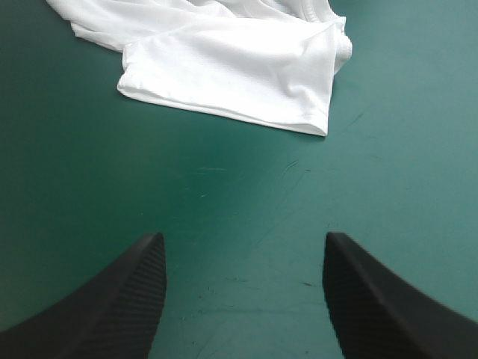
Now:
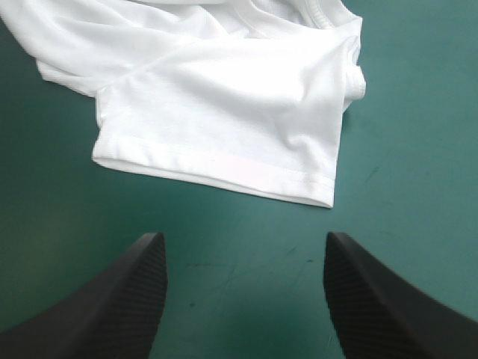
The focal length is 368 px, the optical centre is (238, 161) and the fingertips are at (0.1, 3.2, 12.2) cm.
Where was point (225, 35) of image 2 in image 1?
[236, 18]
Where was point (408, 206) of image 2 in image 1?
[389, 139]
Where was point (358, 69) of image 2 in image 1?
[346, 37]
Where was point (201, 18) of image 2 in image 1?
[217, 7]
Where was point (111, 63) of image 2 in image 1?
[139, 28]
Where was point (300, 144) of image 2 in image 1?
[299, 91]
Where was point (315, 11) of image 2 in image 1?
[309, 10]
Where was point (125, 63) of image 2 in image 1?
[151, 29]
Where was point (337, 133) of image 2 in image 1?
[330, 83]
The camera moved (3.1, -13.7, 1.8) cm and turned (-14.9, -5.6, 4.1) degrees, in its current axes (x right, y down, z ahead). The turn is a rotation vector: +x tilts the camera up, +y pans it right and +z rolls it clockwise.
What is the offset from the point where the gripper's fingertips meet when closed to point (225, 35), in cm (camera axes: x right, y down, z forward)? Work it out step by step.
In image 1: (236, 18)
Lens distortion: small
Without the rotation = (236, 18) rotated by (14.9, 5.6, -4.1) degrees = (259, -109)
Parallax in y = -109 − 35 = -144 px
Pixels from centre = -109 − 161 = -270 px
Depth = (focal length × move down − pixels from centre × move ahead) / parallax = (368 × (-13.7) − (-270) × 1.8) / (-144) = (-5041.6 − (-486)) / (-144) = -4555.6 / (-144) = 31.6 cm
Right of the camera = (x − centre x) × depth / focal length = (225 − 238) × 31.6 / 368 = -1.1 cm
Down from the camera = (y − centre y) × depth / focal length = (35 − 161) × 31.6 / 368 = -10.8 cm
From the fingertips = (right, down, depth) − fingertips = (-1.1, -10.8, 31.6) − (0.1, 3.2, 12.2) = (-1.2, -14.0, 19.4) cm
Would closing now pinch that exact spot? no
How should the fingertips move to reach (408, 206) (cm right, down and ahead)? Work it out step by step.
In image 1: (389, 139)
Lens distortion: small
Without the rotation = (389, 139) rotated by (14.9, 5.6, -4.1) degrees = (437, 22)
Parallax in y = 22 − 206 = -184 px
Pixels from centre = 22 − 161 = -139 px
Depth = (focal length × move down − pixels from centre × move ahead) / parallax = (368 × (-13.7) − (-139) × 1.8) / (-184) = (-5041.6 − (-250.2)) / (-184) = -4791.4 / (-184) = 26.0 cm
Right of the camera = (x − centre x) × depth / focal length = (408 − 238) × 26.0 / 368 = 12.0 cm
Down from the camera = (y − centre y) × depth / focal length = (206 − 161) × 26.0 / 368 = 3.2 cm
From the fingertips = (right, down, depth) − fingertips = (12.0, 3.2, 26.0) − (0.1, 3.2, 12.2) = (11.9, 0.0, 13.8) cm
Would closing now pinch that exact spot? no
